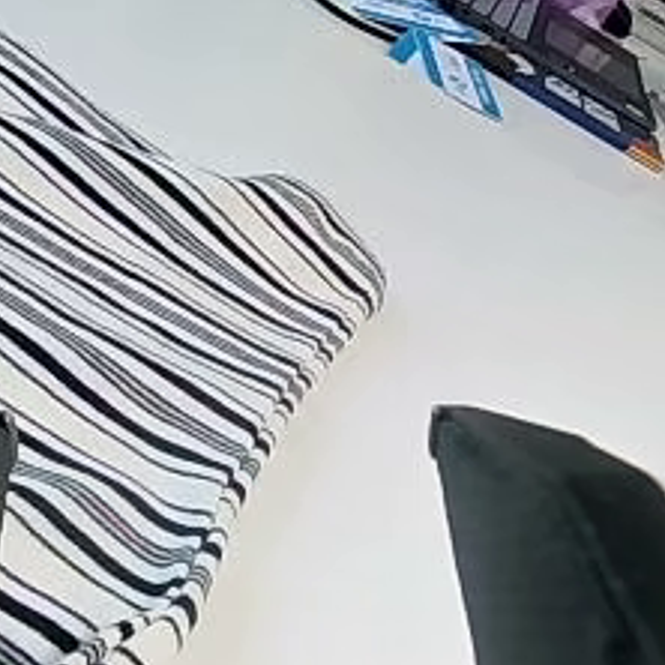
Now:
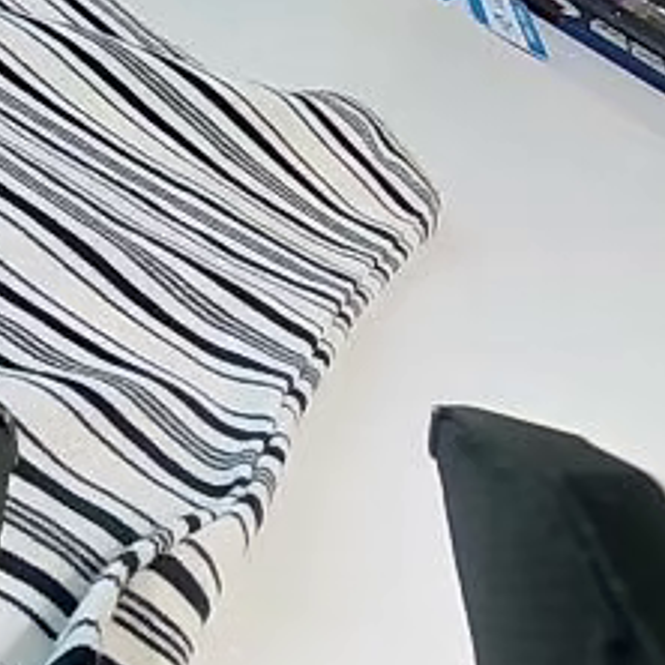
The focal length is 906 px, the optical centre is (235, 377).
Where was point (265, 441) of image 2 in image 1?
[202, 538]
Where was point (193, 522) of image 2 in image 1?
[126, 629]
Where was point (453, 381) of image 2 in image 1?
[394, 460]
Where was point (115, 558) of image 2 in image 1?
out of view
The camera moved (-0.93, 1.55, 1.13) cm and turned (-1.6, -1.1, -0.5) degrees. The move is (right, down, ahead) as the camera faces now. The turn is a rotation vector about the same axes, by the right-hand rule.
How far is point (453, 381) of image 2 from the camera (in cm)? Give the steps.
Match in image 1: (394, 460)
Lens distortion: small
With the camera's turn undone = (394, 460) rotated by (1.6, 1.1, 0.5) degrees = (411, 436)
Shift in y = 436 - 381 = 55 px
Pixels from centre = 436 - 377 = 59 px
Depth = (focal length * move down - pixels from centre * move ahead) / shift = (906 * 1.55 - 59 * 1.13) / 55 = (1404.3 - 66.67) / 55 = 1337.63 / 55 = 24.3 cm
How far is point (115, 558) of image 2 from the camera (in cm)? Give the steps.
Match in image 1: out of view, so can't triangulate
Depth by eye: about 15.1 cm
